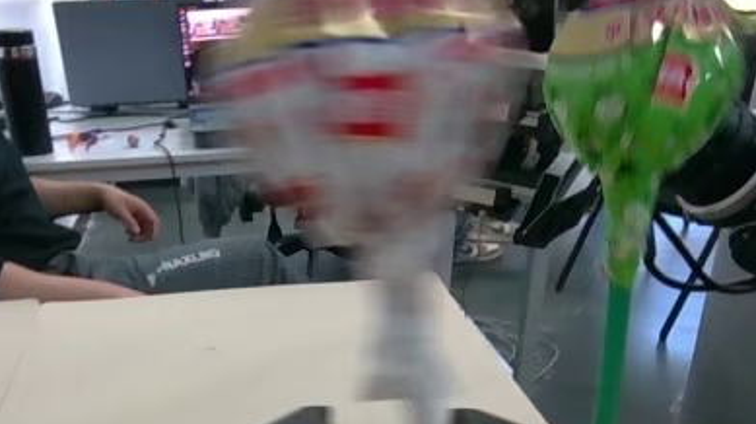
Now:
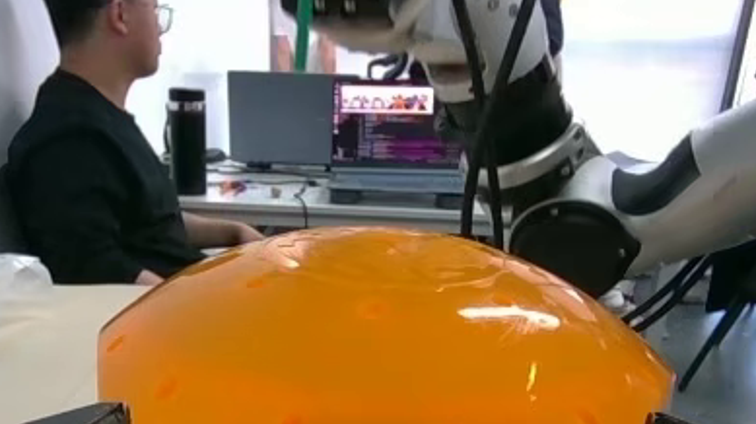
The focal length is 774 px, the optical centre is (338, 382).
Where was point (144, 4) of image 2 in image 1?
out of view
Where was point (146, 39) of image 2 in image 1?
out of view
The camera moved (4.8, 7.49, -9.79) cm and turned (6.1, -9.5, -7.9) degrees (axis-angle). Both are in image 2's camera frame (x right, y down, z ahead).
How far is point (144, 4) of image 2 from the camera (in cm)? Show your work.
Match in image 1: out of view, so can't triangulate
Depth ≈ 118.6 cm
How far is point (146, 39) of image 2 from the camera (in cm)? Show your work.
Match in image 1: out of view, so can't triangulate
Depth ≈ 121.7 cm
